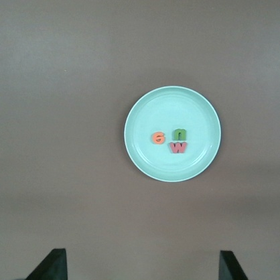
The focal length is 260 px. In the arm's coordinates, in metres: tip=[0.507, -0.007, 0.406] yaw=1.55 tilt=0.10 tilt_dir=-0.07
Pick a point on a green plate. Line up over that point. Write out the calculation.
Green plate: pixel (147, 108)
Spot straight below the gripper: (156, 150)
Error right in the image ≈ -0.016 m
Error up in the image ≈ 0.090 m
Image right, in the arm's axes = (cos(yaw), sin(yaw)) = (cos(1.55), sin(1.55)) = (0.021, 1.000)
Image up, in the arm's axes = (-sin(yaw), cos(yaw)) = (-1.000, 0.021)
Move = error right × image right + error up × image up = -0.016 × (0.021, 1.000) + 0.090 × (-1.000, 0.021) = (-0.090, -0.014) m
Goal = tip + move = (0.507, -0.007) + (-0.090, -0.014) = (0.417, -0.021) m
Distance to move = √((-0.090)² + (-0.014)²) = 0.091 m
Lined up before the move (within 0.02 m)? 0.091 ≥ 0.02, so no
